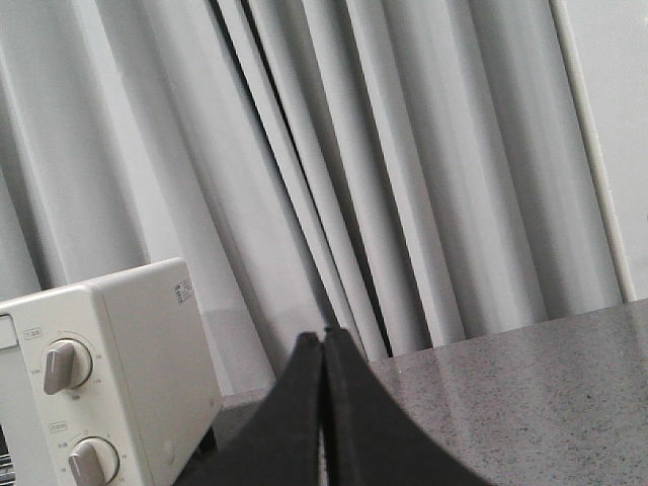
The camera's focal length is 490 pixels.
Guess how far the surface at (x=98, y=377) is from the lens. Use millimetres. Answer: approximately 358 mm
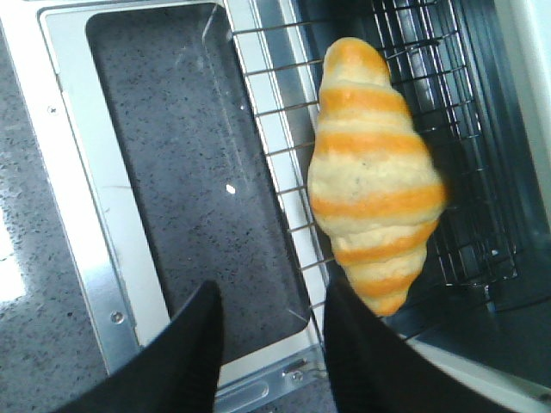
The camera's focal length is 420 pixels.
Guess how far the surface at (x=326, y=313) is from the lens. Use millimetres. Answer: approximately 123 mm
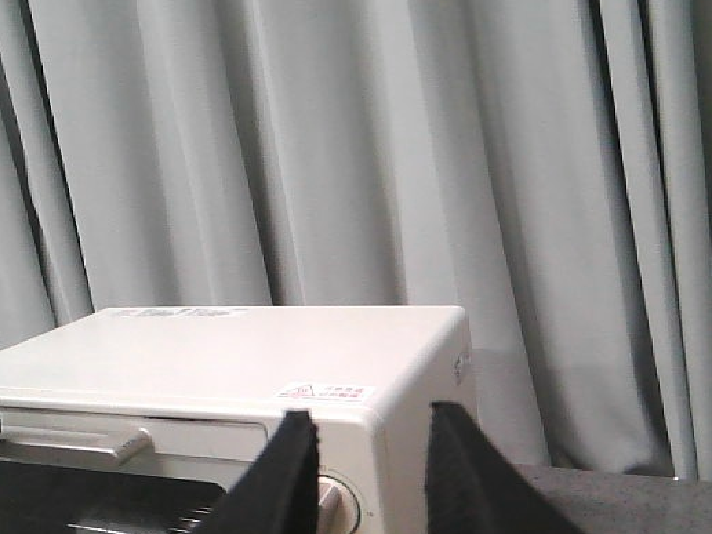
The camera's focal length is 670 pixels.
Guess how far the surface at (x=297, y=454) is from the lens. Use millimetres. Answer: approximately 94 mm
